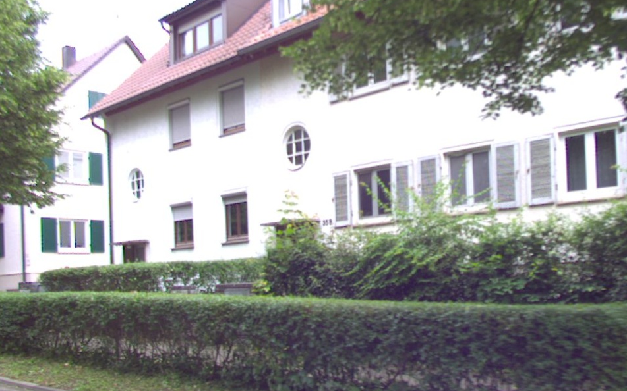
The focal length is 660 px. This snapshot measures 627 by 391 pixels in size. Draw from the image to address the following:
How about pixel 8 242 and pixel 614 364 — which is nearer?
pixel 614 364

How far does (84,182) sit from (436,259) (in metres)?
22.7

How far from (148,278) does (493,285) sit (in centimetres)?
833

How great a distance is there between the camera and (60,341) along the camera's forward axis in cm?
1055

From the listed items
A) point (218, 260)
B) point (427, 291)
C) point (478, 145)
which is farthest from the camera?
point (218, 260)

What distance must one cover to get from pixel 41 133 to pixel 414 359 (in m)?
11.0

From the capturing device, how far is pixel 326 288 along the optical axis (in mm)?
10975

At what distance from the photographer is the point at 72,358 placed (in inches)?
403

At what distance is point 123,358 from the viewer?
9.24 meters

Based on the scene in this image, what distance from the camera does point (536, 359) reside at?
5455mm

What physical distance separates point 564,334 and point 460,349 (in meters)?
0.99

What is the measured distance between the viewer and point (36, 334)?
423 inches

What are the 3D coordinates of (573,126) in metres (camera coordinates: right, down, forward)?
(4.50, -1.15, 11.24)

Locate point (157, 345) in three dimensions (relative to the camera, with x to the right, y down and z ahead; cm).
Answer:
(-200, 188, 848)

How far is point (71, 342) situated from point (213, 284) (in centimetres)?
488

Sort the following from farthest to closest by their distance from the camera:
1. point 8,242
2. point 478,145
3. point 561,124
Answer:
point 8,242, point 478,145, point 561,124

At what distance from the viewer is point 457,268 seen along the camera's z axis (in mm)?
9093

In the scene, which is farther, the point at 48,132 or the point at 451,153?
the point at 48,132

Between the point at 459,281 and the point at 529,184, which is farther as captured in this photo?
the point at 529,184

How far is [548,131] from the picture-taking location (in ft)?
37.8

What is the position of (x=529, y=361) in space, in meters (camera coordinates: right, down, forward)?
(1.77, 1.31, 5.17)

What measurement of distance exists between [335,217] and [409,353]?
9220 millimetres

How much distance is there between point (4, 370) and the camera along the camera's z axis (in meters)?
10.3
